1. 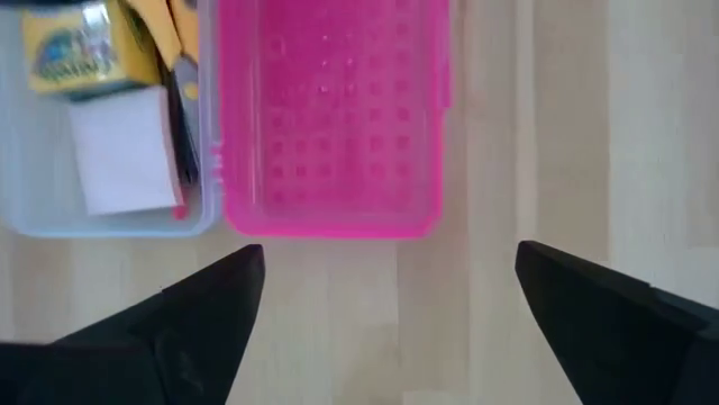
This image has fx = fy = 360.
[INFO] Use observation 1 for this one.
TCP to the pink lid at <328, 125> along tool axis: 14 centimetres
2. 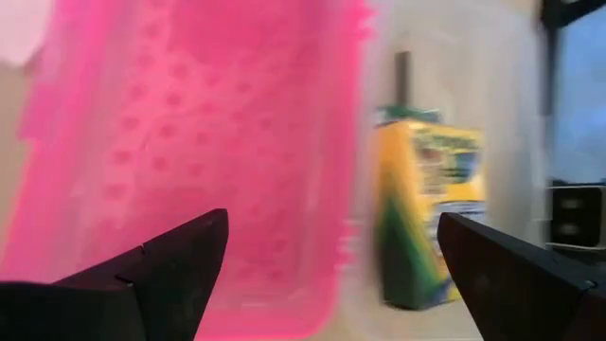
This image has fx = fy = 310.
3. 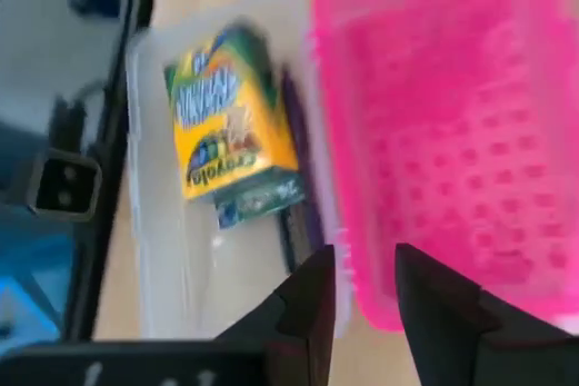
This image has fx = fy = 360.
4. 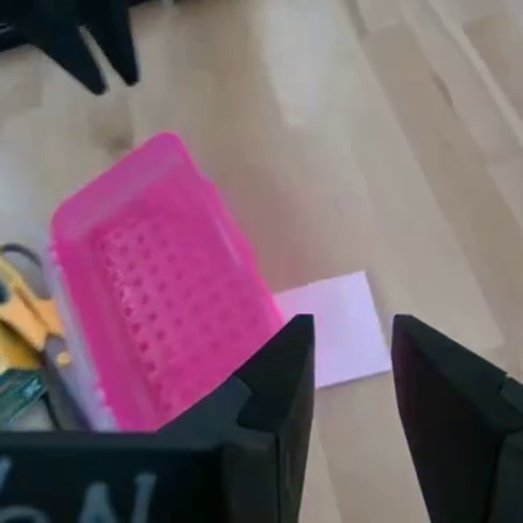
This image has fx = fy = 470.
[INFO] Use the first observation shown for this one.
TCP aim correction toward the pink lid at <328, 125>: Left: 3 centimetres / up: 2 centimetres
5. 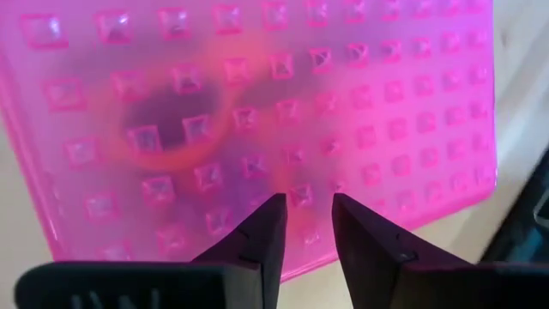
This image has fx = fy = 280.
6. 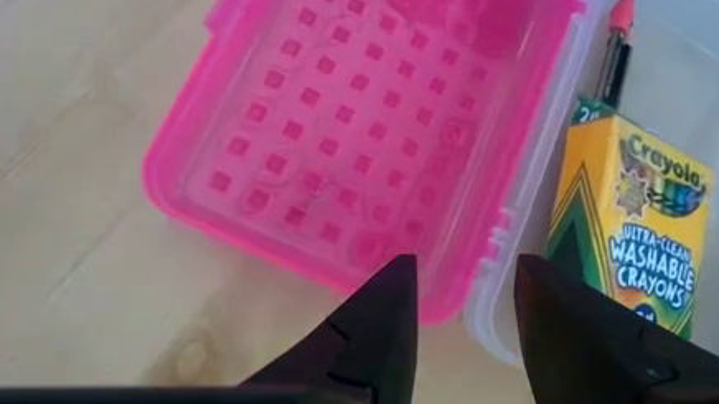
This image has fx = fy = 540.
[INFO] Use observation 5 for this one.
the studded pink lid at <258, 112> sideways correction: Left: 2 centimetres
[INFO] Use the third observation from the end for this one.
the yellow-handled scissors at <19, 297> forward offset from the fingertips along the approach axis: 23 centimetres
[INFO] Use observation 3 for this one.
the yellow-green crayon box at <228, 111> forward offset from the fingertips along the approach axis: 12 centimetres
